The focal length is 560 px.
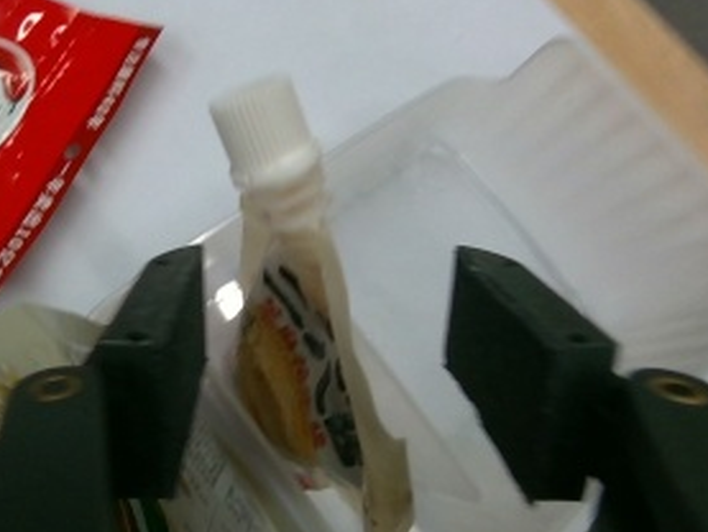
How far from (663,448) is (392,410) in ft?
0.673

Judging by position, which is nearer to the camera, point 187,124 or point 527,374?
point 527,374

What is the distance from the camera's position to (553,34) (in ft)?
1.178

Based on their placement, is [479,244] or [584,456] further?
[479,244]

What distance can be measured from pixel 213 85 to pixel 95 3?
0.263 feet

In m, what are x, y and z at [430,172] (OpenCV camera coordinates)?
(0.040, -0.050, 0.306)

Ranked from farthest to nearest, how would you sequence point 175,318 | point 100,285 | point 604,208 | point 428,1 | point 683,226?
point 428,1 → point 604,208 → point 683,226 → point 100,285 → point 175,318

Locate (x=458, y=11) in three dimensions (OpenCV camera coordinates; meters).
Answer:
(0.063, -0.155, 0.345)

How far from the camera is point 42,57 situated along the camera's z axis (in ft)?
0.853

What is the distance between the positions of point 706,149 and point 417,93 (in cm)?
20.7

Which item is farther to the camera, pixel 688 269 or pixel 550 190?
pixel 550 190

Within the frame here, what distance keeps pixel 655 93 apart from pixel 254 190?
0.372 meters

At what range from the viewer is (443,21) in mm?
340

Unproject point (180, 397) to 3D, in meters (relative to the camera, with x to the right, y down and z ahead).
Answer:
(-0.025, 0.019, 0.077)

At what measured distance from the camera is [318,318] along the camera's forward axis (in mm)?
111

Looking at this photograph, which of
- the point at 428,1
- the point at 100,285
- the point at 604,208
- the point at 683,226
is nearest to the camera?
the point at 100,285

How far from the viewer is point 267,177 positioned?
10.5cm

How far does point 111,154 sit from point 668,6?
4.702ft

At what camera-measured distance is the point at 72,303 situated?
234 mm

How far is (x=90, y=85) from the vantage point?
0.844 feet

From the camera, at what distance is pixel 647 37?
1.331 feet

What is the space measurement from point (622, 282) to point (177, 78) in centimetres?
25.1

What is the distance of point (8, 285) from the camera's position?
22.9 centimetres
